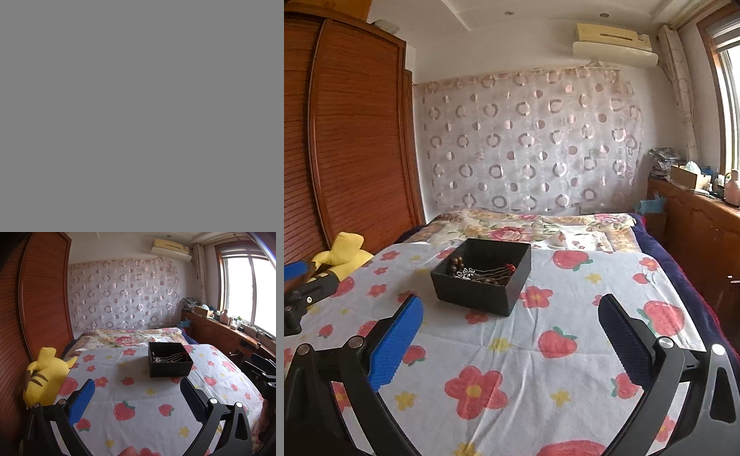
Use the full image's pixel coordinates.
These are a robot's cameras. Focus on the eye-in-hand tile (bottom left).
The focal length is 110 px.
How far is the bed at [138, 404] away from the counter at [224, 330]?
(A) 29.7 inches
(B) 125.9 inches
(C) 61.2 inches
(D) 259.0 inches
C
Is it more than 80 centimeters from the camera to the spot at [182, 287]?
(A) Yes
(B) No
A
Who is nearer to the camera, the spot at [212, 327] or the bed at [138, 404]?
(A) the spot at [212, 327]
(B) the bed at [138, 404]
B
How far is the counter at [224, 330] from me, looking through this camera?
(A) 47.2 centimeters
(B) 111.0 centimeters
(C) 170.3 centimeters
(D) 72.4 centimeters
B
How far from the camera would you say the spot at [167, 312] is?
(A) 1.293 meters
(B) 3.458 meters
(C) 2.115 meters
C
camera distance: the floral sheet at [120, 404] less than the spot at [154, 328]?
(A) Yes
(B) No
A
